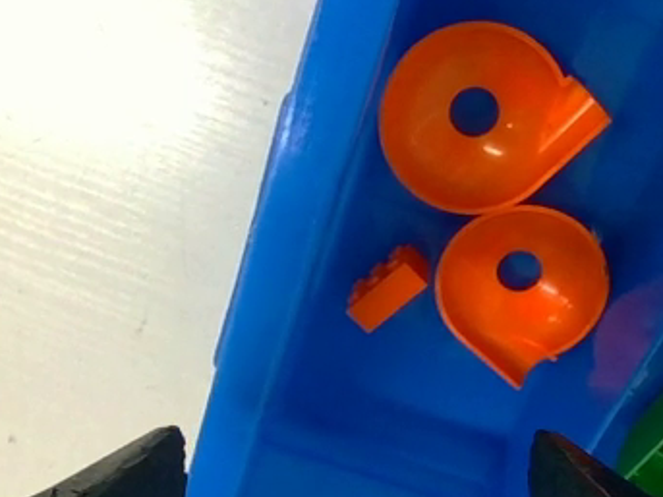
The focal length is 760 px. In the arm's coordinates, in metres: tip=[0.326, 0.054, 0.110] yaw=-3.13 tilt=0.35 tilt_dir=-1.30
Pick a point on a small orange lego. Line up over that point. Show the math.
Small orange lego: pixel (387, 287)
Going straight down, the gripper lands at: (390, 273)
Offset right in the image ≈ -0.001 m
Offset up in the image ≈ -0.004 m
Image right, in the arm's axes = (cos(yaw), sin(yaw)) = (cos(-3.13), sin(-3.13)) = (-1.000, -0.012)
Image up, in the arm's axes = (-sin(yaw), cos(yaw)) = (0.012, -1.000)
Move = offset right * image right + offset up * image up = -0.001 * (-1.000, -0.012) + (-0.004) * (0.012, -1.000) = (0.001, 0.004) m
New position = tip + move = (0.326, 0.054) + (0.001, 0.004) = (0.327, 0.058) m
Length of the move = sqrt(0.001^2 + 0.004^2) = 0.004 m
Lined up already (within 0.02 m)? 0.004 < 0.02, so yes
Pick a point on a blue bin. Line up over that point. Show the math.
Blue bin: pixel (254, 376)
Going straight down, the gripper lands at: (390, 273)
Offset right in the image ≈ -0.024 m
Offset up in the image ≈ 0.004 m
Image right, in the arm's axes = (cos(yaw), sin(yaw)) = (cos(-3.13), sin(-3.13)) = (-1.000, -0.012)
Image up, in the arm's axes = (-sin(yaw), cos(yaw)) = (0.012, -1.000)
Move = offset right * image right + offset up * image up = -0.024 * (-1.000, -0.012) + 0.004 * (0.012, -1.000) = (0.024, -0.004) m
New position = tip + move = (0.326, 0.054) + (0.024, -0.004) = (0.350, 0.050) m
Length of the move = sqrt(0.024^2 + (-0.004)^2) = 0.024 m
Lined up already (within 0.02 m)? 0.024 >= 0.02, so no
